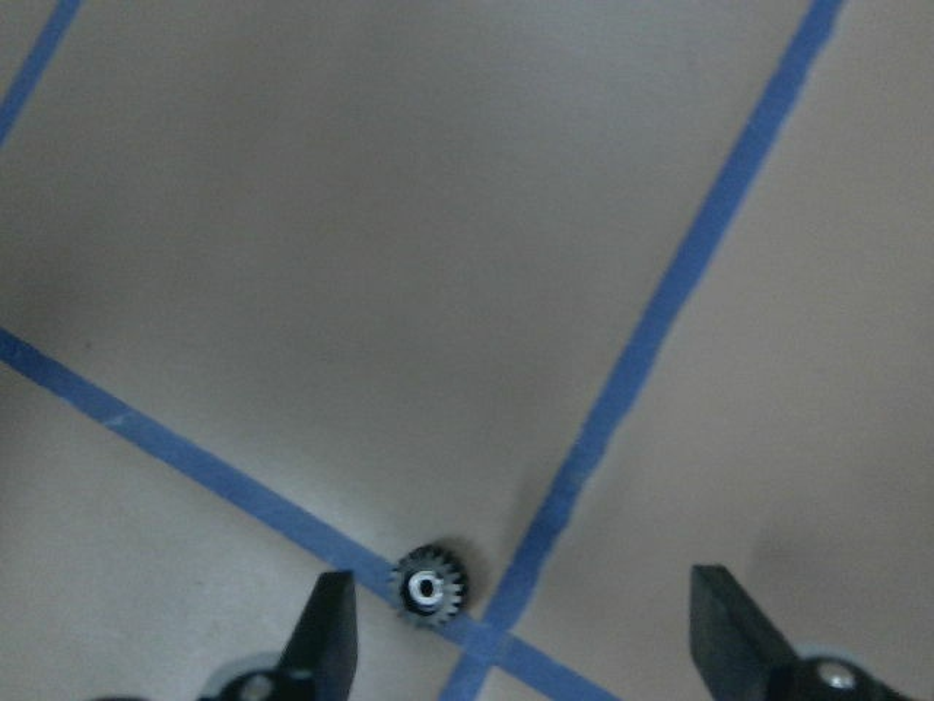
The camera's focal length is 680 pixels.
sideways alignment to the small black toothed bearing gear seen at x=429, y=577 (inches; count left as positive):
0.9
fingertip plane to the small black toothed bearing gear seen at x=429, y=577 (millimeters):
32
